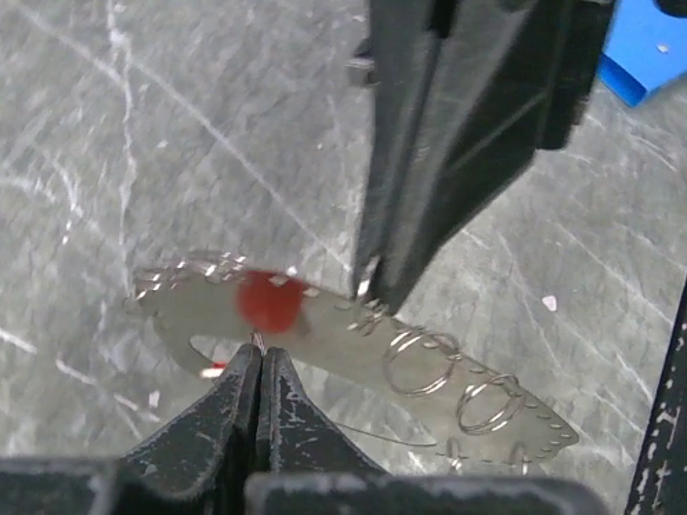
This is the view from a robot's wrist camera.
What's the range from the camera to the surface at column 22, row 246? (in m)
The camera is 0.360 m from the surface at column 22, row 246.

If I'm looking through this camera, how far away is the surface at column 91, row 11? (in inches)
I'd estimate 18.0 in.

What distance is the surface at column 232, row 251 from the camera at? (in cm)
Around 37.3 cm.

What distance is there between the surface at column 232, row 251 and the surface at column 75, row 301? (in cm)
Estimated: 10.0 cm.

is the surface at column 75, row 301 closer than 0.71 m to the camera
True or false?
true

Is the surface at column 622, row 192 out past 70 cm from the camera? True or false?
false

